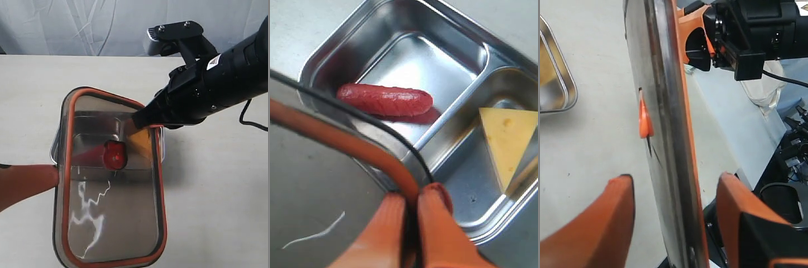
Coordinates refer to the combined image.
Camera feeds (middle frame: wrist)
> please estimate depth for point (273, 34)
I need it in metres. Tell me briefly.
That's 0.41m.
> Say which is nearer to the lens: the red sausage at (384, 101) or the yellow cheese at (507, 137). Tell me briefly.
The yellow cheese is nearer.
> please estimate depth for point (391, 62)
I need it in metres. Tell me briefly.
0.35m from the camera.
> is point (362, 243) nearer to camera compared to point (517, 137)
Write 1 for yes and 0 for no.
1
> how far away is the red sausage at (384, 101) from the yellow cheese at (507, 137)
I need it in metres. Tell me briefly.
Roughly 0.12m.
